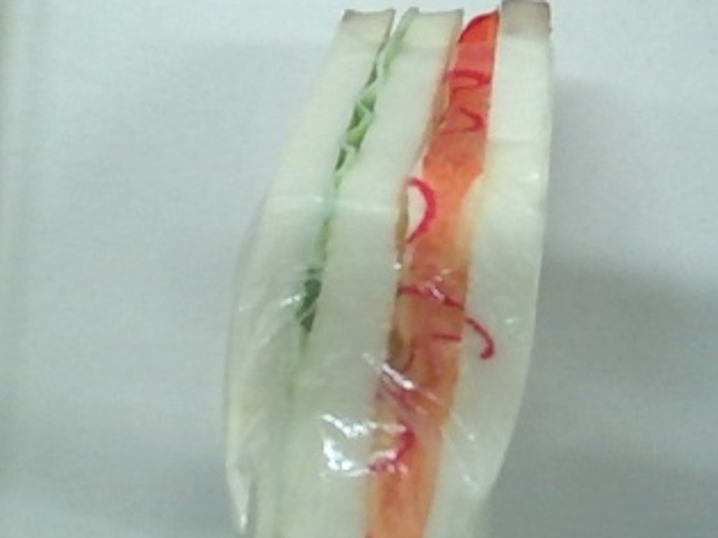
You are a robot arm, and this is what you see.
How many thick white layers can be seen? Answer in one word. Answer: Three
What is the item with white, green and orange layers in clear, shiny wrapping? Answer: It is a wrapped sandwich.
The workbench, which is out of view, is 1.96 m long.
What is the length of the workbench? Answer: The workbench is 1.96 m long.
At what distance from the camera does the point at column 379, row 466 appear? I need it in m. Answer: 0.125
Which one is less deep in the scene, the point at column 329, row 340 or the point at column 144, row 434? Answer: point at column 329, row 340
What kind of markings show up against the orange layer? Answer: There are thin, curly red squiggles on it.
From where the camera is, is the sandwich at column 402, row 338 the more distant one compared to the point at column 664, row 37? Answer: No.
